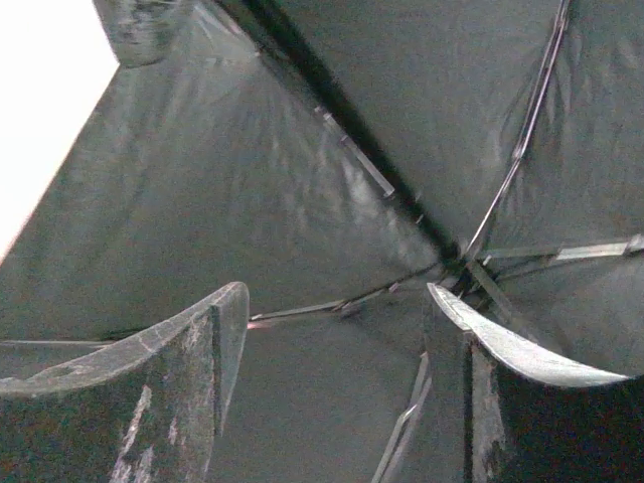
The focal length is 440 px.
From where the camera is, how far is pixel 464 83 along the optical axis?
396mm

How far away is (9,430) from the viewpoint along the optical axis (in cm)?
5.1

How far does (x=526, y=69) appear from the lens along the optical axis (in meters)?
0.378

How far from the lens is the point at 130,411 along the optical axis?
7.4 centimetres

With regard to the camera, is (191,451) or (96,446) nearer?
(96,446)

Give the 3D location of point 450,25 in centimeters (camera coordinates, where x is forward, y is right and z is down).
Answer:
(40.0, 12.1, -20.3)

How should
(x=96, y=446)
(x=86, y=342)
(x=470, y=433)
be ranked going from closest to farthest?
1. (x=96, y=446)
2. (x=470, y=433)
3. (x=86, y=342)

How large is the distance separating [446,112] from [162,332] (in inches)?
14.33

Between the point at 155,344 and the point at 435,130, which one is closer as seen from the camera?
the point at 155,344

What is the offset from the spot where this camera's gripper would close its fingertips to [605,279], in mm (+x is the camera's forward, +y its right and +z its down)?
(172, 214, 11)

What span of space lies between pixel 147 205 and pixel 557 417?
1.568 feet

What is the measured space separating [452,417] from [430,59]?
377mm

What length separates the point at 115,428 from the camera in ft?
0.229

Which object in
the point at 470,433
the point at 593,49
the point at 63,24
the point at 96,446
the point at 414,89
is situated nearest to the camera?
the point at 96,446

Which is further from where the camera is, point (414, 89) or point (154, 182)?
point (154, 182)

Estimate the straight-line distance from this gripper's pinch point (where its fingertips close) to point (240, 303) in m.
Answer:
0.031

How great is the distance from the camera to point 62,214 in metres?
0.486

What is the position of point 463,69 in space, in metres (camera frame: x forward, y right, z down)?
(0.397, 0.132, -0.160)

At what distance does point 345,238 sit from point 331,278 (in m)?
0.039

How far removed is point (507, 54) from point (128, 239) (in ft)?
1.374

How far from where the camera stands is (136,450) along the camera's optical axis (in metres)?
0.076

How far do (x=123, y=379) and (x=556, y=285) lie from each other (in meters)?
0.351

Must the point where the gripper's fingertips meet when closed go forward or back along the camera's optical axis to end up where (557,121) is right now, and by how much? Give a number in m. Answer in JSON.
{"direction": "forward", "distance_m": 0.208}

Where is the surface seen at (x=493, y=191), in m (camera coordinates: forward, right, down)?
(0.386, 0.156, -0.045)

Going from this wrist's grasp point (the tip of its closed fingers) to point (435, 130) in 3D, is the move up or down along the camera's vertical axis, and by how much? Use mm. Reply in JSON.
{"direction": "up", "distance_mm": 123}

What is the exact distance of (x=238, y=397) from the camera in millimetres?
357

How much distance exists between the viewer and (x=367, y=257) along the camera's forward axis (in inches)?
15.89
